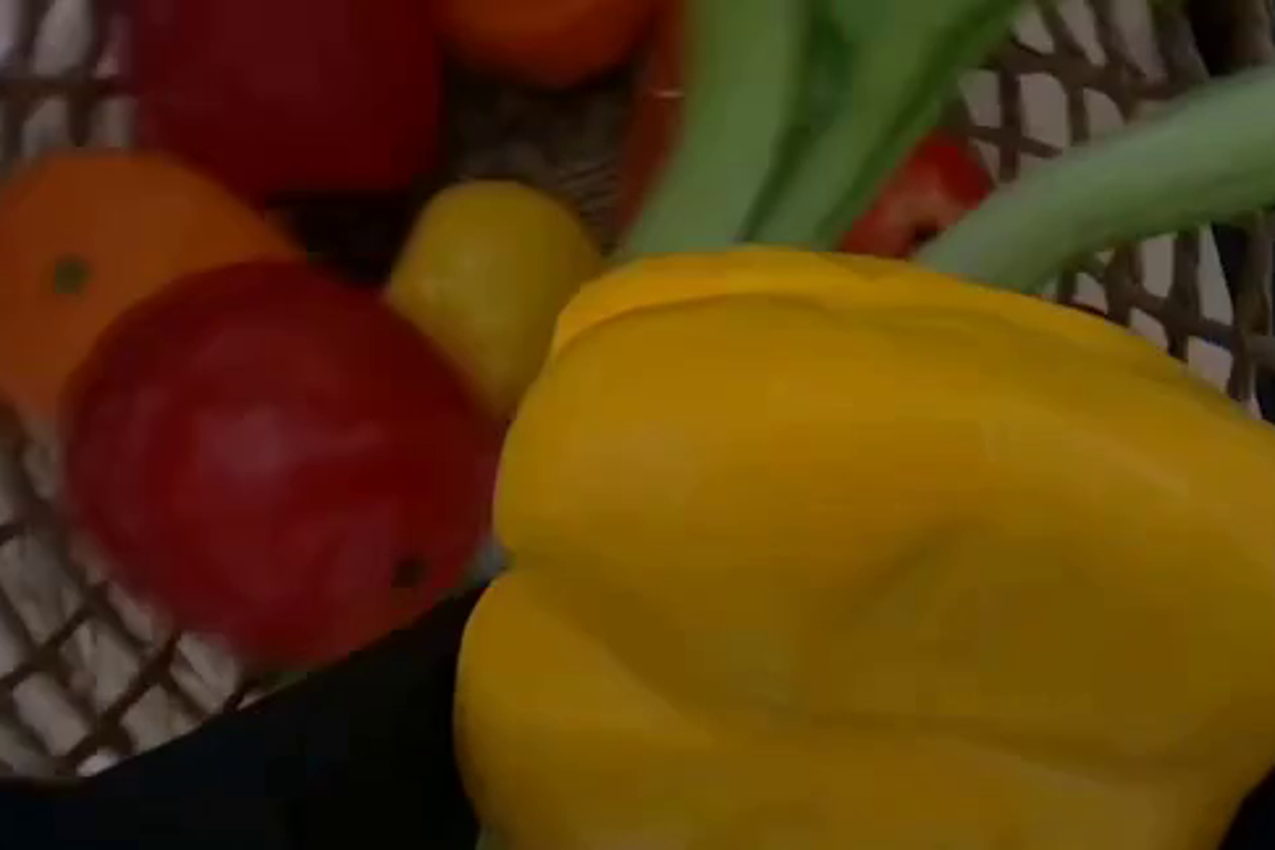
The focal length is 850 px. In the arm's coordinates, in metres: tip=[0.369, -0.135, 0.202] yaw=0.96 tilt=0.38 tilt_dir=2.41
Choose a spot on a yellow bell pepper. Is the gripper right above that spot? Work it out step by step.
Yellow bell pepper: at (911, 578)
Spot straight below the gripper: (811, 629)
Gap right in the picture ≈ 0.001 m
Gap up in the picture ≈ 0.011 m
Picture right, in the arm's axes = (cos(yaw), sin(yaw)) = (cos(0.96), sin(0.96)) = (0.574, 0.819)
Picture up, in the arm's axes = (-sin(yaw), cos(yaw)) = (-0.819, 0.574)
Move = gap right × picture right + gap up × picture up = 0.001 × (0.574, 0.819) + 0.011 × (-0.819, 0.574) = (-0.008, 0.007) m
Target = tip + move = (0.369, -0.135) + (-0.008, 0.007) = (0.361, -0.128) m
Distance to move = √((-0.008)² + 0.007²) = 0.011 m
Lined up (within 0.02 m)? 0.011 < 0.02, so yes
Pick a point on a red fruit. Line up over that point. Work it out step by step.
Red fruit: at (268, 447)
Spot straight below the gripper: (811, 629)
Gap right in the picture ≈ -0.089 m
Gap up in the picture ≈ 0.026 m
Picture right, in the arm's axes = (cos(yaw), sin(yaw)) = (cos(0.96), sin(0.96)) = (0.574, 0.819)
Picture up, in the arm's axes = (-sin(yaw), cos(yaw)) = (-0.819, 0.574)
Move = gap right × picture right + gap up × picture up = -0.089 × (0.574, 0.819) + 0.026 × (-0.819, 0.574) = (-0.072, -0.058) m
Target = tip + move = (0.369, -0.135) + (-0.072, -0.058) = (0.297, -0.193) m
Distance to move = √((-0.072)² + (-0.058)²) = 0.092 m
Lined up before the move (within 0.02 m)? 0.092 ≥ 0.02, so no
